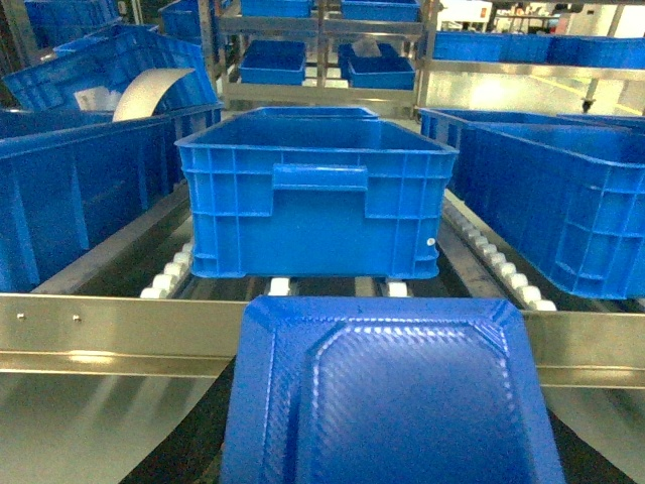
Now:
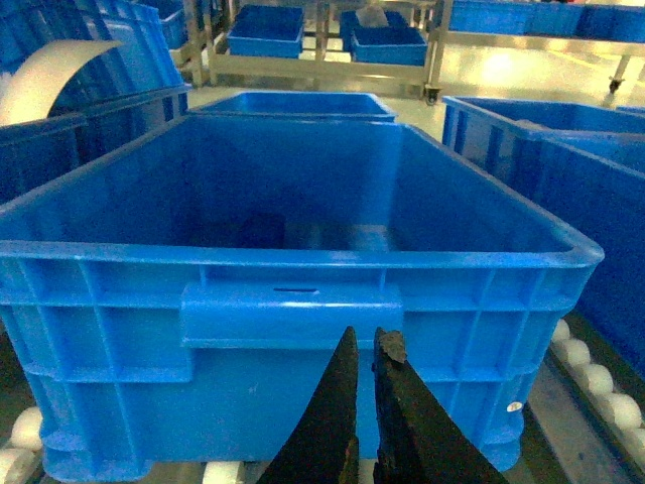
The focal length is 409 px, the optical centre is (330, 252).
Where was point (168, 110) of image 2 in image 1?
[209, 120]
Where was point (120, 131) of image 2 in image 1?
[183, 131]
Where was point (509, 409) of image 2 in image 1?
[428, 243]
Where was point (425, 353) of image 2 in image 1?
[381, 203]
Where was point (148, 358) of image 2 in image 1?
[252, 204]
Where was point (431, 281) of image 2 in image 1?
[380, 163]
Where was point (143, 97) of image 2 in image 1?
[196, 108]
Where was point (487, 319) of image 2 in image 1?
[408, 184]
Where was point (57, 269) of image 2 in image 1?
[221, 156]
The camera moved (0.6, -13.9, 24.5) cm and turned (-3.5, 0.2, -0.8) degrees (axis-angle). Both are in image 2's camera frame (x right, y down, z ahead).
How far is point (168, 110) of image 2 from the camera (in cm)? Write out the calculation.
Match in image 1: (209, 120)
Lens distortion: small
Without the rotation = (209, 120) rotated by (3.5, -0.2, 0.8) degrees = (207, 90)
Disparity in x = 207 − 168 = 39 px
Pixels from centre = 207 − 330 = -123 px
Depth = (focal length × move right − pixels from centre × move ahead) / disparity = (409 × 0.6 − (-123) × 24.5) / 39 = (245.4 − (-3013.5)) / 39 = 3258.9 / 39 = 83.6 cm
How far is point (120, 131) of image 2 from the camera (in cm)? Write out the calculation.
Match in image 1: (183, 131)
Lens distortion: small
Without the rotation = (183, 131) rotated by (3.5, -0.2, 0.8) degrees = (180, 101)
Disparity in x = 180 − 120 = 60 px
Pixels from centre = 180 − 330 = -150 px
Depth = (focal length × move right − pixels from centre × move ahead) / disparity = (409 × 0.6 − (-150) × 24.5) / 60 = (245.4 − (-3675)) / 60 = 3920.4 / 60 = 65.3 cm
